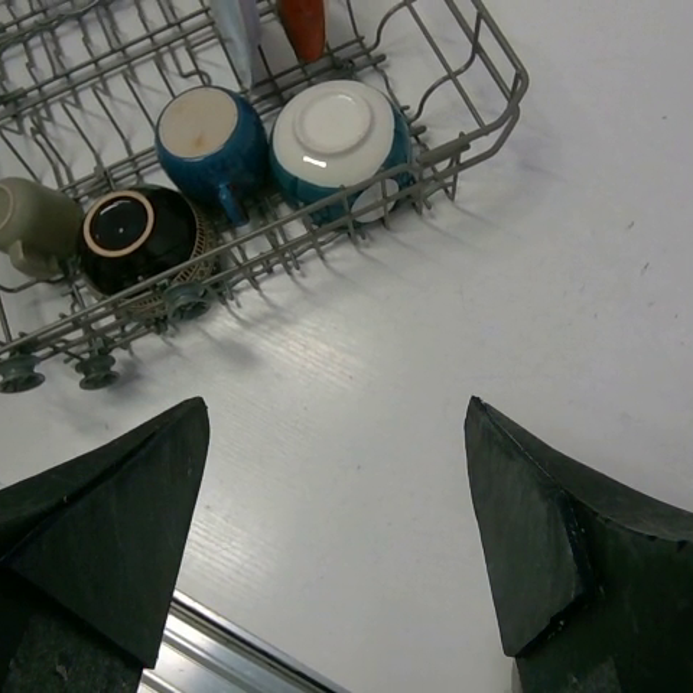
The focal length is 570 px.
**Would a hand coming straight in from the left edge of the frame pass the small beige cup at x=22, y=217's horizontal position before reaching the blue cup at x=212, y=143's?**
yes

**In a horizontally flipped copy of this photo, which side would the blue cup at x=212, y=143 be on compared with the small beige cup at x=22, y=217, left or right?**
left

